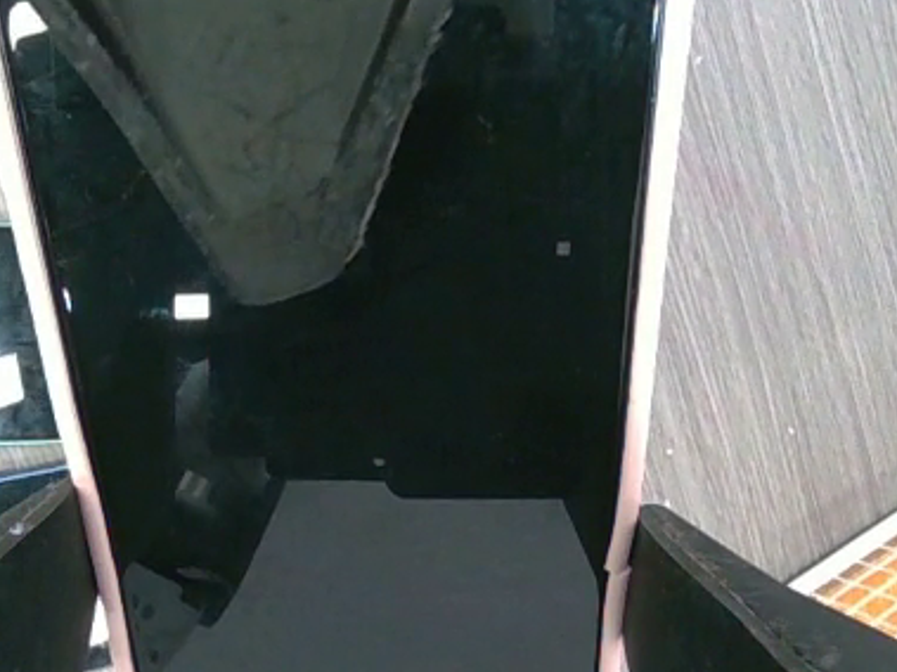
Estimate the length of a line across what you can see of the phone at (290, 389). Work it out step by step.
Physical size ~ 7.5 cm
Endpoints: (64, 436), (657, 315)
Apparent size = sqrt((657 - 64)**2 + (436 - 315)**2) = 605 px
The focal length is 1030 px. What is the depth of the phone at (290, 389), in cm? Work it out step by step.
Distance from the camera = focal length * physical size / apparent size = 1030 * 7.5 / 605 = 12.8 cm
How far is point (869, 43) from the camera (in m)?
0.419
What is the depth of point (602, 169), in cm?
11.2
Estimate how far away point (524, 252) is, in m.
0.117
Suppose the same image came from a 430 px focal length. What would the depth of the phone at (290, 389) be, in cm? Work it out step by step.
Distance from the camera = focal length * physical size / apparent size = 430 * 7.5 / 605 = 5.3 cm
